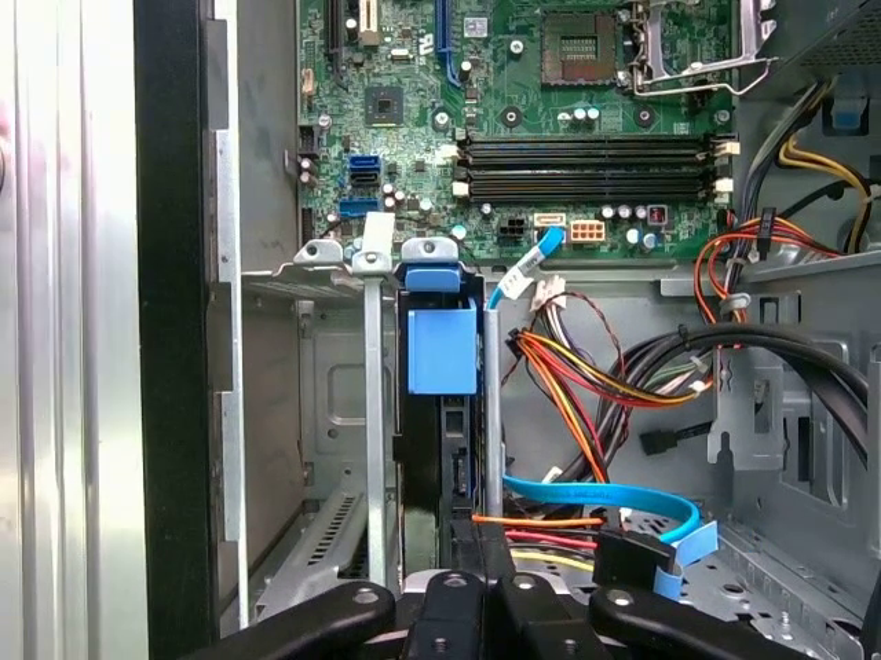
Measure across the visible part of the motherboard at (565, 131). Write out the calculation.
True size ≈ 24.3 cm
Edge pixels: (299, 131), (730, 131)
Size in the image = 730 - 299 = 431 px
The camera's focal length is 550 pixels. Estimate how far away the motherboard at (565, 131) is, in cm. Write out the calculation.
Depth = focal length × true size / size in the image = 550 × 24.3 / 431 = 31.0 cm
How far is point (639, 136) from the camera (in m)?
0.299
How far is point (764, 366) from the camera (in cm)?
26.5
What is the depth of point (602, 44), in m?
0.304
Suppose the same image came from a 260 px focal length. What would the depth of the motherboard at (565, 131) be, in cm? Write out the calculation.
Depth = focal length × true size / size in the image = 260 × 24.3 / 431 = 14.7 cm
